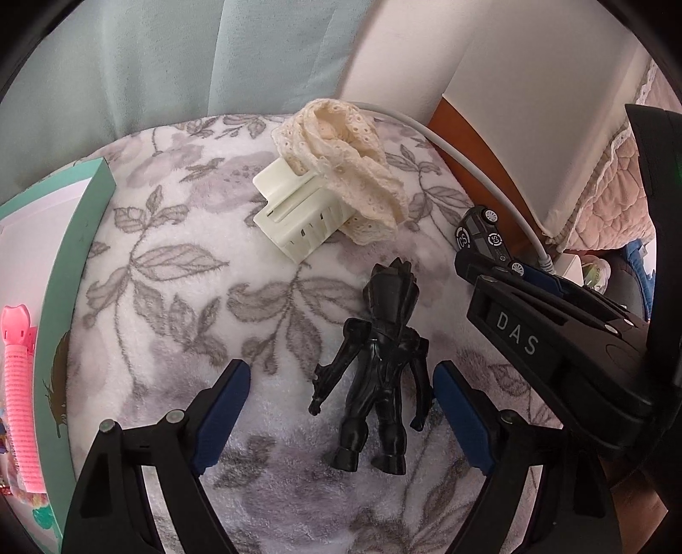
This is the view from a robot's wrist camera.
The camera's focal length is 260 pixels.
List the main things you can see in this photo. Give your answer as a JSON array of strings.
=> ["black toy figure", "cream hair clip with lace fabric", "small black toy car", "leaf-patterned blanket", "green-edged tray or box", "pink ribbed plastic item", "grey cable", "black gripper with blue pads", "quilted pink fabric"]
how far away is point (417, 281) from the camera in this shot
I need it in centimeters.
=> roughly 15.6 cm
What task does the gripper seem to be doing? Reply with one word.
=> Grasping
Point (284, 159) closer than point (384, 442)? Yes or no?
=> no
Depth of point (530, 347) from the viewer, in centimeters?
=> roughly 6.3 cm
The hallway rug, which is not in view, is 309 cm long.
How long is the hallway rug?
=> The hallway rug is 309 cm long.
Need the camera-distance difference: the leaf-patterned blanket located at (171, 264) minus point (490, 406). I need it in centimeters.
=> roughly 5.3 cm
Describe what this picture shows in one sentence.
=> A black gripper with blue pads reaches over a soft leaf-patterned cloth on which lie a black toy figure and a cream item with lacy fabric.
